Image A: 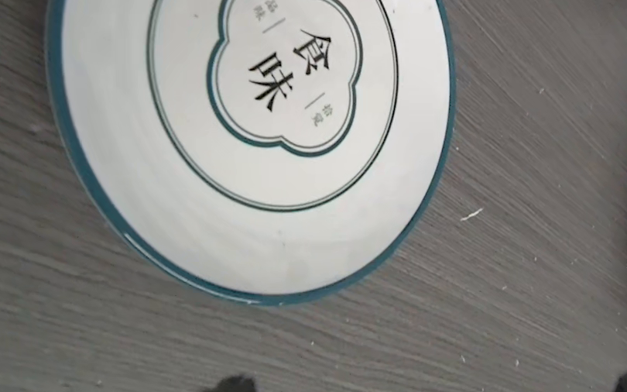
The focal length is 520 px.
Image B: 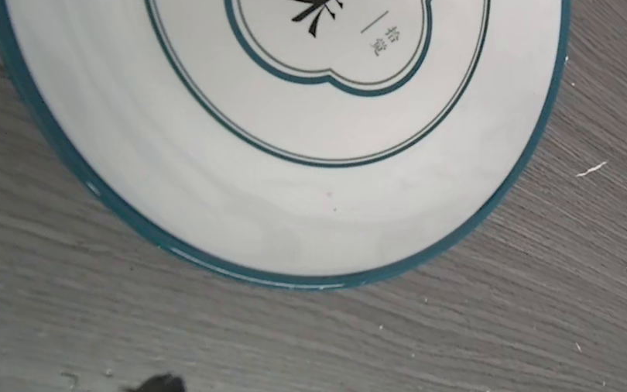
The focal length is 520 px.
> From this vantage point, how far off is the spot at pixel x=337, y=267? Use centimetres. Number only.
18.0
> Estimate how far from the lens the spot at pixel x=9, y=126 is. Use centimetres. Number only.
16.8
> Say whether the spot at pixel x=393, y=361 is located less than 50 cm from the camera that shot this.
Yes.
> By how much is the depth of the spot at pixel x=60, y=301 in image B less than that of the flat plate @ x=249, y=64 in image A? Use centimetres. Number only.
6.3
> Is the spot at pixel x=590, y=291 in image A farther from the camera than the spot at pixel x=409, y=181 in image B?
Yes.
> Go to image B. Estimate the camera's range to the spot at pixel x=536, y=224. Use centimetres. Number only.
23.9
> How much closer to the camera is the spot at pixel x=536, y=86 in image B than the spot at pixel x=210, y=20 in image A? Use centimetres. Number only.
3.4
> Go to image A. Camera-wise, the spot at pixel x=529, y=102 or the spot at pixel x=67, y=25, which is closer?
spot at pixel x=67, y=25
